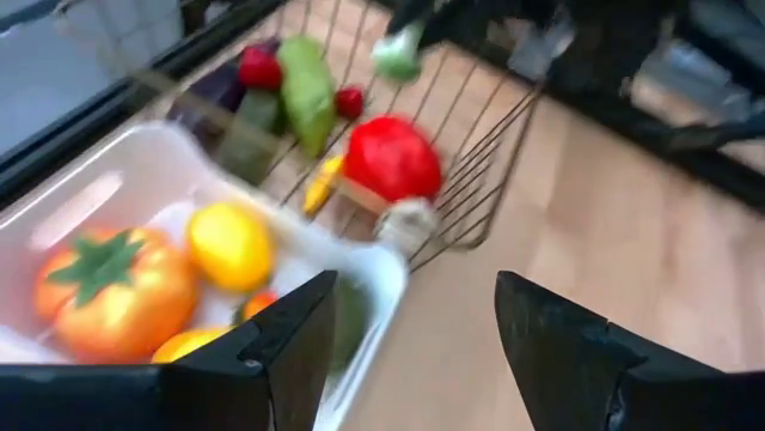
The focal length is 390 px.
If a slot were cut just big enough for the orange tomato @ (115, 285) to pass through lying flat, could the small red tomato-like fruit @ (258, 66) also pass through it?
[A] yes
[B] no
A
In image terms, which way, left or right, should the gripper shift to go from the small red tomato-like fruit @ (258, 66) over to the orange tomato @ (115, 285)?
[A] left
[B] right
A
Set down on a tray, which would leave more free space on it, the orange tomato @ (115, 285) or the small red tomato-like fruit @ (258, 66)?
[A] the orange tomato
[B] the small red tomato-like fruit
B
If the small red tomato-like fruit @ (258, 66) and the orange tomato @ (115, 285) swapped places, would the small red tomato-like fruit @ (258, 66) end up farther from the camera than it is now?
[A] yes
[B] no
B
